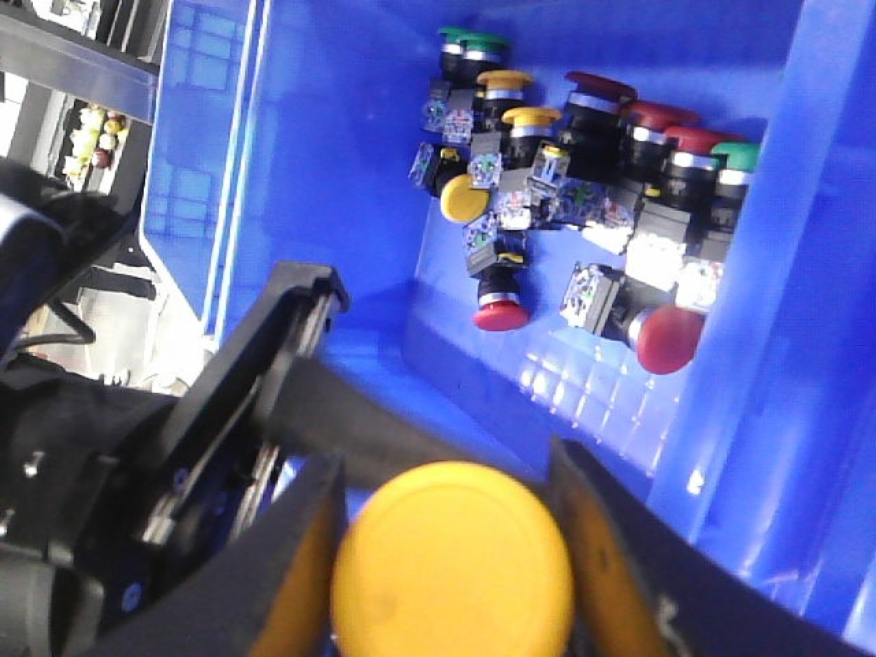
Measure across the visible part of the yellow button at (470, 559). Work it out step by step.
Physical span ≈ 3.4 cm
Endpoints: (338, 559), (568, 559)
Span in the image = 568 − 338 = 230 px
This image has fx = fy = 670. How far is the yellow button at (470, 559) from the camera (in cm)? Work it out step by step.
Distance from the camera = focal length × physical span ÷ span in the image = 670 × 3.4 ÷ 230 = 9.9 cm
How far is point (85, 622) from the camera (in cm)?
14.1
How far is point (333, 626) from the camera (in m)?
0.098
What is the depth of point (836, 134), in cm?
13.8
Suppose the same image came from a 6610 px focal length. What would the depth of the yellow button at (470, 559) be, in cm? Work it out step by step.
Distance from the camera = focal length × physical span ÷ span in the image = 6610 × 3.4 ÷ 230 = 97.7 cm
